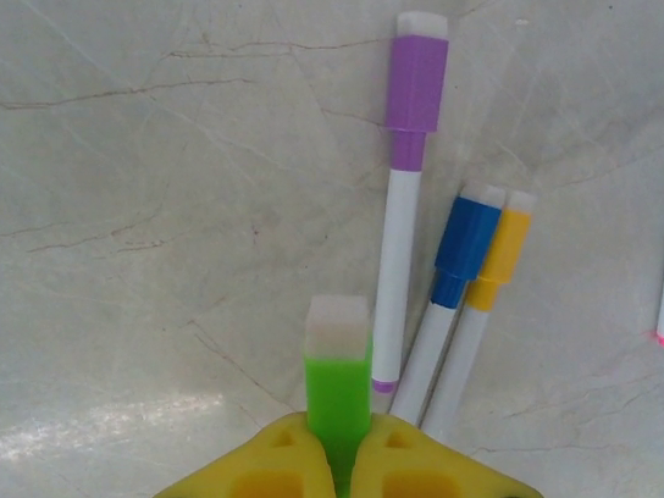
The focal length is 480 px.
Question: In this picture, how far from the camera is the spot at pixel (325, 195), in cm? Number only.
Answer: 13.6

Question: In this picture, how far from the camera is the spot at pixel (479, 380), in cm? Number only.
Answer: 18.4

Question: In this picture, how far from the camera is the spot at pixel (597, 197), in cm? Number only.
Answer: 18.2

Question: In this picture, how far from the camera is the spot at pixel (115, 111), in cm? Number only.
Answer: 11.0

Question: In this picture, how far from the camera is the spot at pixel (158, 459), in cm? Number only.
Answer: 13.8

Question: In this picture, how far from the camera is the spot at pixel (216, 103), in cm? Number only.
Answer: 11.8

